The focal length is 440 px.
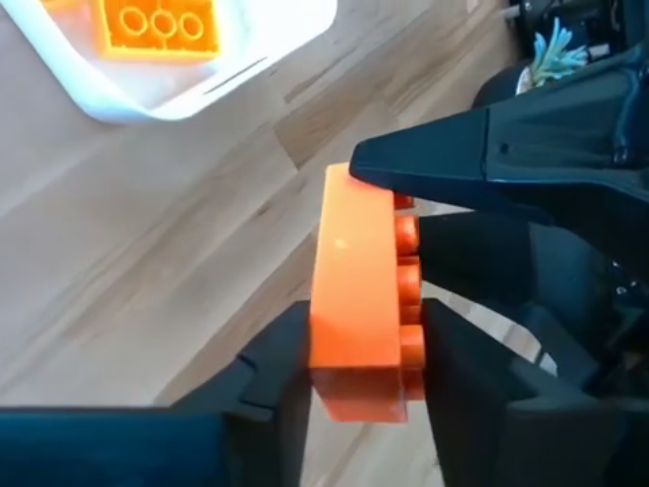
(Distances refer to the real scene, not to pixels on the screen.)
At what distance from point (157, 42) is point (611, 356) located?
0.829 feet

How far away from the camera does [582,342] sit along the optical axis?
5.83 inches

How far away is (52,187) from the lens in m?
0.226

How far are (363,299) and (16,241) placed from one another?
203 mm

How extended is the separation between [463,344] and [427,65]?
0.386 meters

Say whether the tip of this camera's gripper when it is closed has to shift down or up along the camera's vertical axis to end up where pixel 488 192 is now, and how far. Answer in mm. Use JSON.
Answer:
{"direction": "up", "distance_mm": 32}

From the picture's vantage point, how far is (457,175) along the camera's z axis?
0.099m

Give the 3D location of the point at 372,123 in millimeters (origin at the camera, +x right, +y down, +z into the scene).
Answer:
(41, -101, 371)

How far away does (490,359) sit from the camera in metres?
0.075

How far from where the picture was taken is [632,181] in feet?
0.305

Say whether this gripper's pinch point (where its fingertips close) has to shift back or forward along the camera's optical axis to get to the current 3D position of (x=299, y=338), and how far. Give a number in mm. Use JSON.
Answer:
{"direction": "back", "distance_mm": 25}

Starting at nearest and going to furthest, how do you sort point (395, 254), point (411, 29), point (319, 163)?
point (395, 254)
point (319, 163)
point (411, 29)

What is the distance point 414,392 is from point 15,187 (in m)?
0.219

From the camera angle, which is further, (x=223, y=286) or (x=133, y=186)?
(x=223, y=286)

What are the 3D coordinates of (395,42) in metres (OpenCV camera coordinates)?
(0.062, -0.176, 0.384)

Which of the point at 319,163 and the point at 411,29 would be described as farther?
the point at 411,29

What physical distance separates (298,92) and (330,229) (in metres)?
0.238

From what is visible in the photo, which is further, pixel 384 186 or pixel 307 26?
pixel 307 26

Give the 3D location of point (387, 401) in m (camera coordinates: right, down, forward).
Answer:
(0.014, 0.035, 0.098)

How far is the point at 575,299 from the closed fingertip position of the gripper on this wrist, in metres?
0.064

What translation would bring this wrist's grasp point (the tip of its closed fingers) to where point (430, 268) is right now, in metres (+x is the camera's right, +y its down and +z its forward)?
(0.025, -0.012, 0.038)

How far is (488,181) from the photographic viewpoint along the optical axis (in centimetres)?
9.6

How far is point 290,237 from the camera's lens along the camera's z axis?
12.69 inches

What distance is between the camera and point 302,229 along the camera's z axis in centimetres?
32.9

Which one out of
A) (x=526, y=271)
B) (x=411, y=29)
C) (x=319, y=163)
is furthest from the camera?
(x=411, y=29)

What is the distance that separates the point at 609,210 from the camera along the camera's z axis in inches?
3.78

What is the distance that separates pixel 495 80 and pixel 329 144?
0.215m
